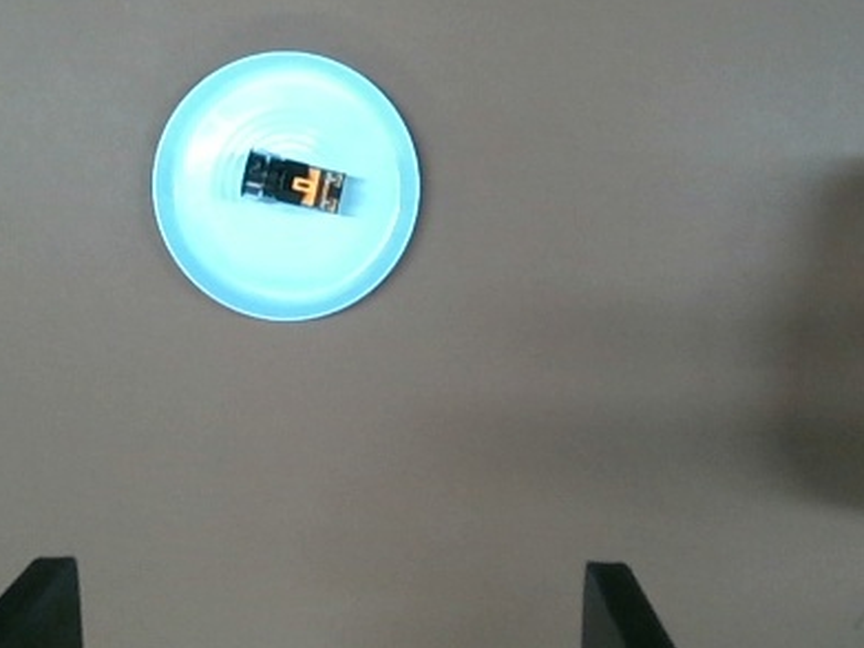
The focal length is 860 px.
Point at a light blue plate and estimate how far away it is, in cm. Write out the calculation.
Pixel: (272, 259)
Edge pixels: (286, 51), (286, 319)
Size in pixels = 319 - 51 = 268 px
True size ≈ 18.5 cm
Depth = focal length * true size / size in pixels = 860 * 18.5 / 268 = 59.4 cm
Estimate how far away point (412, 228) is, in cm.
59.9
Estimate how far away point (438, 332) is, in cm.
62.1
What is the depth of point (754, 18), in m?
0.60
